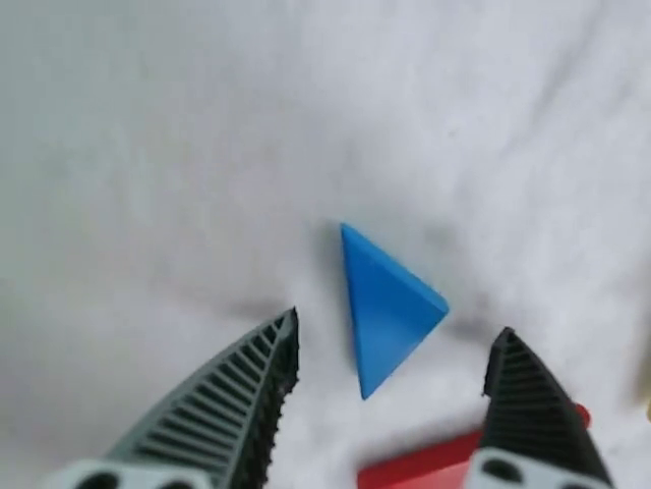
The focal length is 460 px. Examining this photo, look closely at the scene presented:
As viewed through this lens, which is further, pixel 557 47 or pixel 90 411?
pixel 90 411

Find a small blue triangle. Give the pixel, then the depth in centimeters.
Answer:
(393, 306), 11.0 centimeters

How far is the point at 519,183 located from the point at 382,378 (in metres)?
0.058

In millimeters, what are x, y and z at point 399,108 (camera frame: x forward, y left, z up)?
(101, -18, 28)

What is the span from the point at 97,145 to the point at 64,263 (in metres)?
0.031

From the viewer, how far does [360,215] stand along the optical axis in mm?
109

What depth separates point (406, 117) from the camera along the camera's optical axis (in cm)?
10.1

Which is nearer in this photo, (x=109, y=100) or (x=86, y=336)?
(x=109, y=100)

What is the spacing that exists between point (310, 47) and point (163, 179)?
0.144 feet

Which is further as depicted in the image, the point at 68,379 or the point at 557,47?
the point at 68,379

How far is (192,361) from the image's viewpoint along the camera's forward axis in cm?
12.3

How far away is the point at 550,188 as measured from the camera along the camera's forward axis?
10.8 cm

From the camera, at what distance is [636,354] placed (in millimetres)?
123

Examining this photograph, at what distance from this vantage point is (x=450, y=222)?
0.110 metres

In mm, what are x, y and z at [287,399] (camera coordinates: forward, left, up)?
(128, 8, -44)

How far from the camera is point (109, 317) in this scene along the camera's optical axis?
118mm

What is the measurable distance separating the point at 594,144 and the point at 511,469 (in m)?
0.072

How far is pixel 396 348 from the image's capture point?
114 millimetres
